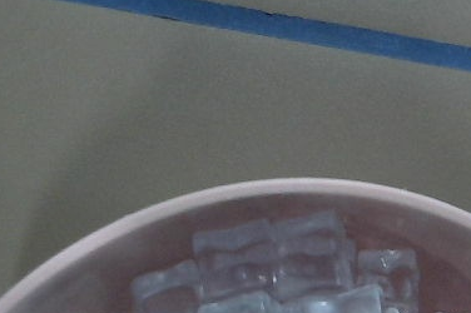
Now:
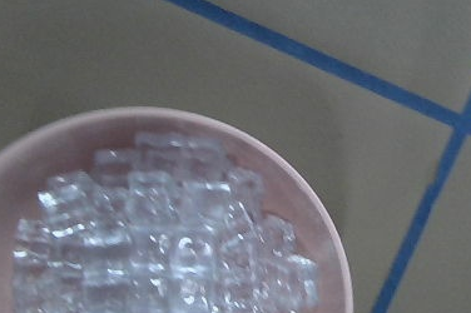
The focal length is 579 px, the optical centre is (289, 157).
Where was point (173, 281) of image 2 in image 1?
out of view
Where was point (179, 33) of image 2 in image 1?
[213, 64]
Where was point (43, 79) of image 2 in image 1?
[25, 185]
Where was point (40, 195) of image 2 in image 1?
out of view
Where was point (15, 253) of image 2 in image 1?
out of view
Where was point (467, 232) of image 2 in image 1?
out of view
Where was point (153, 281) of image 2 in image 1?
out of view
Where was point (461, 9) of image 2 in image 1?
out of view
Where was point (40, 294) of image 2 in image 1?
out of view
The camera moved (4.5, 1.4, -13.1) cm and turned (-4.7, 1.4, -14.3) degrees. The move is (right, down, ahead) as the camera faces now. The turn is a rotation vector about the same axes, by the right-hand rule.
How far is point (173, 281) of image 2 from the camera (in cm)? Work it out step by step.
Match in image 1: out of view, so can't triangulate
Depth: about 30.9 cm
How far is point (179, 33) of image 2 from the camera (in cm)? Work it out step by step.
Match in image 1: (213, 64)
Lens distortion: small
With the camera's turn undone = (213, 64) rotated by (4.7, -1.4, 14.3) degrees = (229, -4)
Parallax in x = 229 - 179 = 50 px
Pixels from centre = 229 - 289 = -60 px
Depth = (focal length * move right - pixels from centre * move ahead) / parallax = (579 * 4.5 - (-60) * (-13.1)) / 50 = (2605.5 - 786) / 50 = 1819.5 / 50 = 36.4 cm
